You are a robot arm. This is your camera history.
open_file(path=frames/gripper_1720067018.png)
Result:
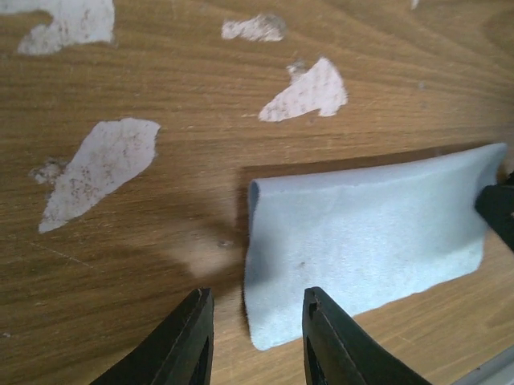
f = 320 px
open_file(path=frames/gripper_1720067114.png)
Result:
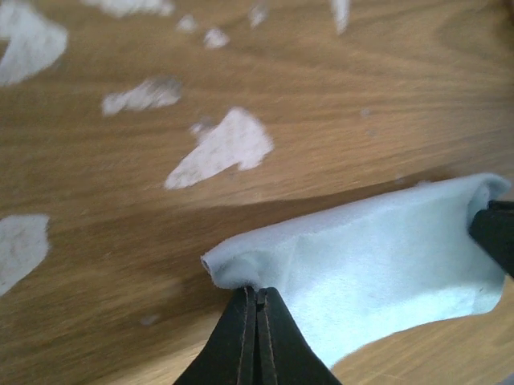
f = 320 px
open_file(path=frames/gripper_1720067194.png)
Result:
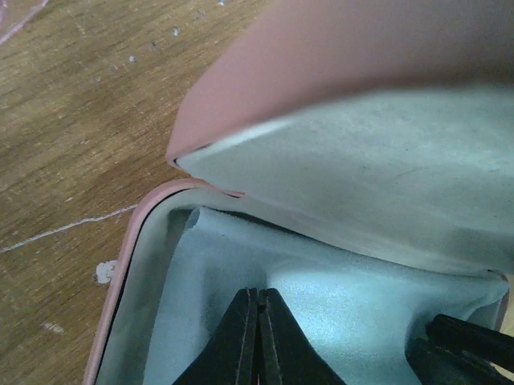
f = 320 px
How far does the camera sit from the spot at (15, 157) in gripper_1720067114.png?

Approx. 7.3 centimeters.

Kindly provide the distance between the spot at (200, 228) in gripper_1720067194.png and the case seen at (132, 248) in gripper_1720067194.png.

Approx. 1.6 centimeters.

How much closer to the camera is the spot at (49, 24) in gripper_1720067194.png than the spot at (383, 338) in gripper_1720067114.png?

7.1 centimeters.

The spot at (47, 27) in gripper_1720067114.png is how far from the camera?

Approx. 7.1 centimeters.

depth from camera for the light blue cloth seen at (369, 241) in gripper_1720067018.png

Approx. 12.7 centimeters.

